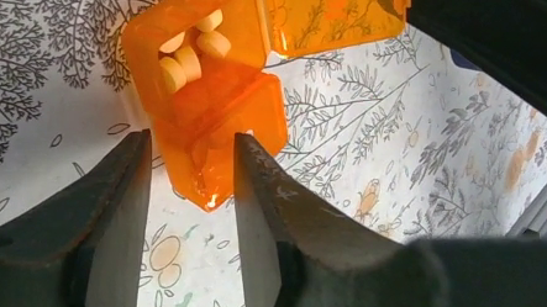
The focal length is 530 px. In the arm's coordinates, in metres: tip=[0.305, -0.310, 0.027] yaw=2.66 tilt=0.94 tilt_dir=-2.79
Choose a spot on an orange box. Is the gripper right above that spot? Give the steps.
Orange box: pixel (203, 109)
Spot straight below the gripper: (189, 143)
Error right in the image ≈ 0.001 m
Error up in the image ≈ 0.011 m
Image right, in the arm's axes = (cos(yaw), sin(yaw)) = (cos(2.66), sin(2.66)) = (-0.886, 0.463)
Image up, in the arm's axes = (-sin(yaw), cos(yaw)) = (-0.463, -0.886)
Move = error right × image right + error up × image up = 0.001 × (-0.886, 0.463) + 0.011 × (-0.463, -0.886) = (-0.006, -0.009) m
New position = tip + move = (0.305, -0.310) + (-0.006, -0.009) = (0.299, -0.319) m
Length of the move = √((-0.006)² + (-0.009)²) = 0.011 m
Lined up (within 0.02 m)? 0.011 < 0.02, so yes
